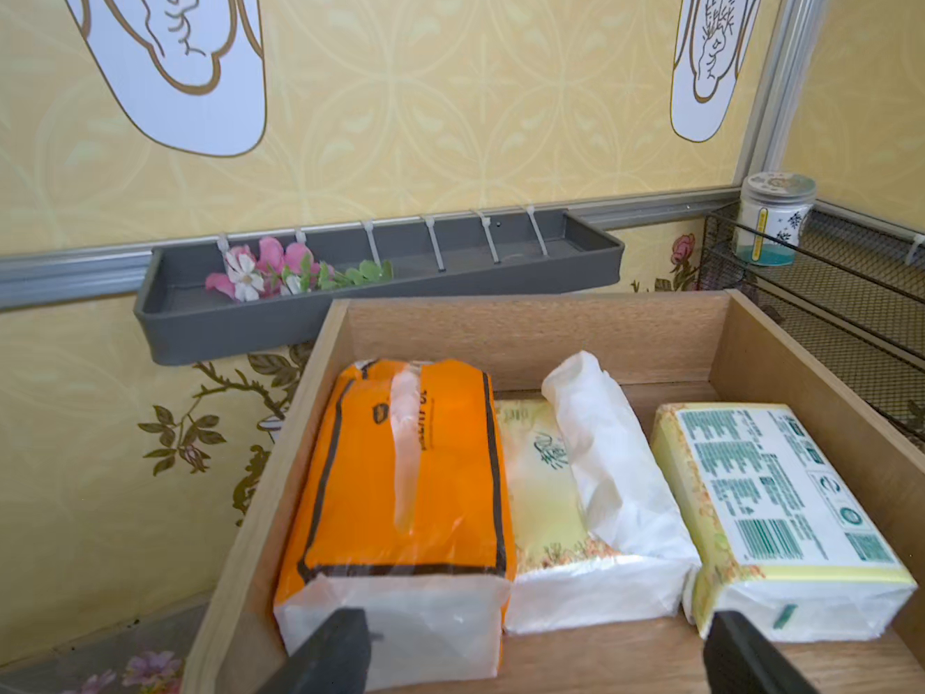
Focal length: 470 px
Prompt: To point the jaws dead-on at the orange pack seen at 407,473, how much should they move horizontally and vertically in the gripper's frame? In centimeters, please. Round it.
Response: left: 5cm; down: 5cm

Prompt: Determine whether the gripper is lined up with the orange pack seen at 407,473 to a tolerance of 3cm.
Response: no

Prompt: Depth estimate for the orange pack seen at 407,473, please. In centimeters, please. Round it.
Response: 21cm

